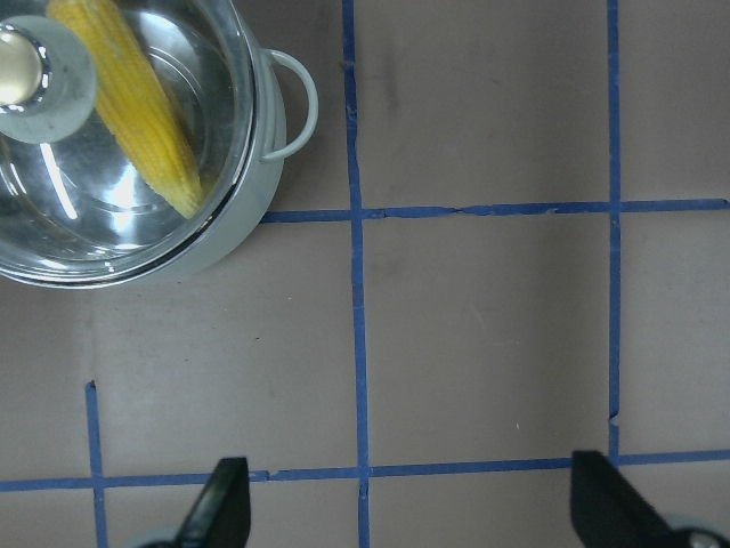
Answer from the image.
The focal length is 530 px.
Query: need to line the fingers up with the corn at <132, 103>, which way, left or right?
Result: left
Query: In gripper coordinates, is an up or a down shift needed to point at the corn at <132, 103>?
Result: up
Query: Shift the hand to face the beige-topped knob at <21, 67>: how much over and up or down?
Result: left 19.3 cm / up 15.5 cm
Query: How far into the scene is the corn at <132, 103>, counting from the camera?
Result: ~37.5 cm
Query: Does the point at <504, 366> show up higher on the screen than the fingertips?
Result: yes
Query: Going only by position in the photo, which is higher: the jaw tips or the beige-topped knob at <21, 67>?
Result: the beige-topped knob at <21, 67>
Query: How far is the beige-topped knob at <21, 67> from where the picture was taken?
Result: ~27.3 cm
